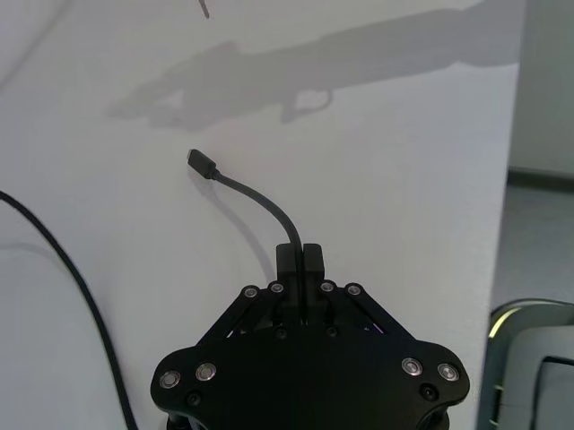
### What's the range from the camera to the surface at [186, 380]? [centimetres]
10.0

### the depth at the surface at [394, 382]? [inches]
3.9

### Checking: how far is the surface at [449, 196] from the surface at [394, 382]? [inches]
6.2

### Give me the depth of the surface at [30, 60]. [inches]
14.9

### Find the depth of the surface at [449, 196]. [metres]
0.224

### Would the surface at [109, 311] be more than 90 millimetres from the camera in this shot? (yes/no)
yes

